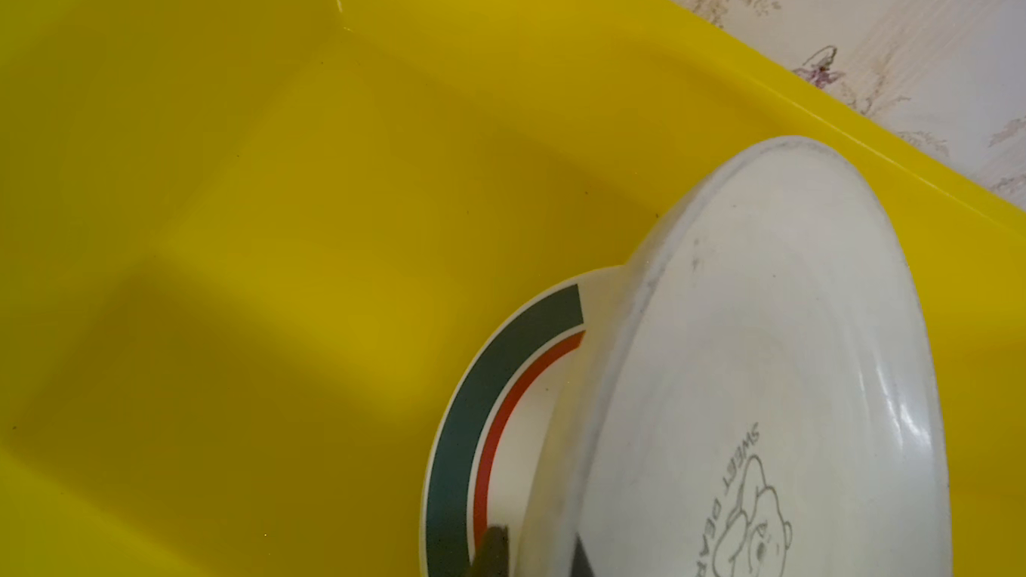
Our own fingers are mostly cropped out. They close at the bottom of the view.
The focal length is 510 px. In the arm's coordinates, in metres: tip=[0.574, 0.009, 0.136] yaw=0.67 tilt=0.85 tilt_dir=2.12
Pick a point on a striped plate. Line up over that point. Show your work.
Striped plate: pixel (468, 445)
Spot straight below the gripper: (484, 515)
Gap right in the image ~ -0.008 m
Gap up in the image ~ 0.023 m
Image right, in the arm's axes = (cos(yaw), sin(yaw)) = (cos(0.67), sin(0.67)) = (0.784, 0.621)
Image up, in the arm's axes = (-sin(yaw), cos(yaw)) = (-0.621, 0.784)
Move = gap right * image right + gap up * image up = -0.008 * (0.784, 0.621) + 0.023 * (-0.621, 0.784) = (-0.021, 0.013) m
Goal = tip + move = (0.574, 0.009) + (-0.021, 0.013) = (0.553, 0.022) m
Distance to move = sqrt((-0.021)**2 + 0.013**2) = 0.025 m
Lined up before the move (within 0.02 m)? 0.025 >= 0.02, so no
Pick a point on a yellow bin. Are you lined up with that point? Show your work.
Yellow bin: pixel (209, 211)
Spot straight below the gripper: (484, 515)
Gap right in the image ~ -0.122 m
Gap up in the image ~ 0.113 m
Image right, in the arm's axes = (cos(yaw), sin(yaw)) = (cos(0.67), sin(0.67)) = (0.784, 0.621)
Image up, in the arm's axes = (-sin(yaw), cos(yaw)) = (-0.621, 0.784)
Move = gap right * image right + gap up * image up = -0.122 * (0.784, 0.621) + 0.113 * (-0.621, 0.784) = (-0.166, 0.013) m
Goal = tip + move = (0.574, 0.009) + (-0.166, 0.013) = (0.408, 0.022) m
Distance to move = sqrt((-0.166)**2 + 0.013**2) = 0.167 m
Lined up (within 0.02 m)? 0.167 >= 0.02, so no
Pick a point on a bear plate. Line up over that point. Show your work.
Bear plate: pixel (757, 406)
Spot straight below the gripper: (484, 515)
Gap right in the image ~ 0.075 m
Gap up in the image ~ 0.031 m
Image right, in the arm's axes = (cos(yaw), sin(yaw)) = (cos(0.67), sin(0.67)) = (0.784, 0.621)
Image up, in the arm's axes = (-sin(yaw), cos(yaw)) = (-0.621, 0.784)
Move = gap right * image right + gap up * image up = 0.075 * (0.784, 0.621) + 0.031 * (-0.621, 0.784) = (0.040, 0.071) m
Goal = tip + move = (0.574, 0.009) + (0.040, 0.071) = (0.614, 0.080) m
Distance to move = sqrt(0.040**2 + 0.071**2) = 0.081 m
Lined up before the move (within 0.02 m)? 0.081 >= 0.02, so no
